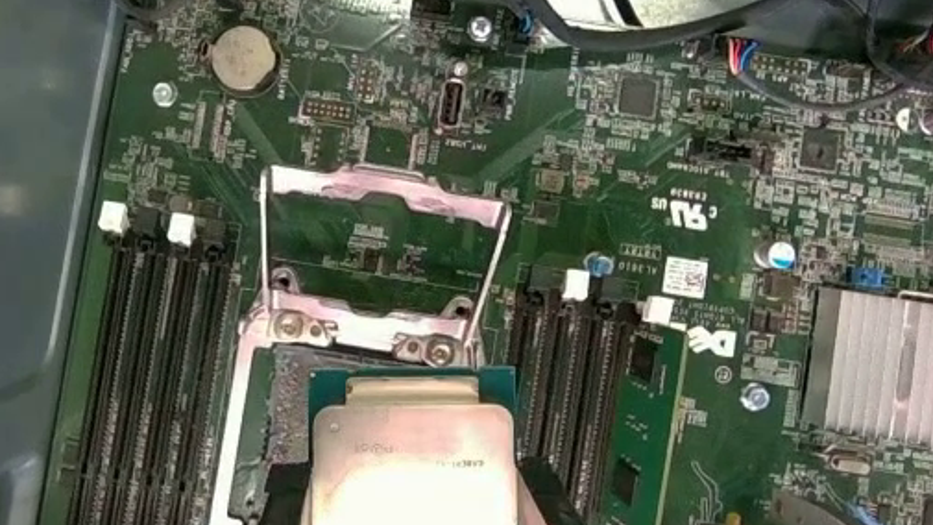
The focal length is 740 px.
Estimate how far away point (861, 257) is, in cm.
22.3
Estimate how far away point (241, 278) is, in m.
0.226
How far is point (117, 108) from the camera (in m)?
0.231
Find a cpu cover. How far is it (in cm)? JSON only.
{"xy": [381, 180], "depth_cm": 22.1}
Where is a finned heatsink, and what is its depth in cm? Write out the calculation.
Pixel: (880, 363)
Edge pixels: (882, 438), (902, 299)
Apparent span = √((902 − 882)² + (438 − 299)²) = 140 px
Physical span ≈ 4.1 cm
Distance = focal length × physical span ÷ apparent span = 740 × 4.1 ÷ 140 = 21.7 cm
